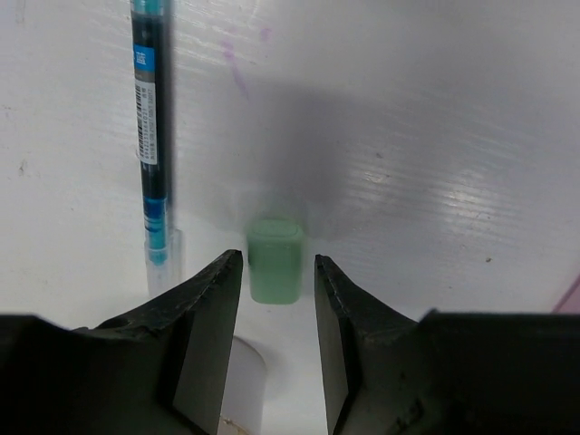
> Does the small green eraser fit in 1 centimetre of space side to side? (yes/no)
no
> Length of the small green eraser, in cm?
3.9
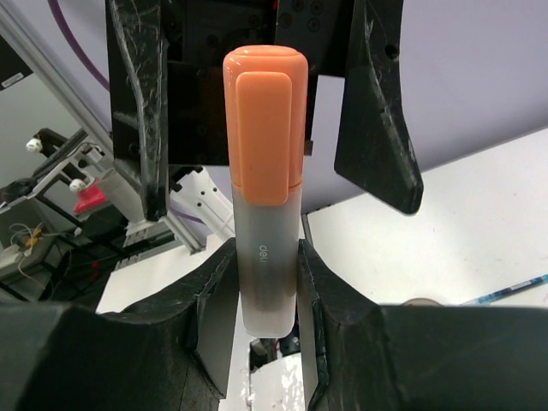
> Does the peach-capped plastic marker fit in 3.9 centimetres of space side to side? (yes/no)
yes
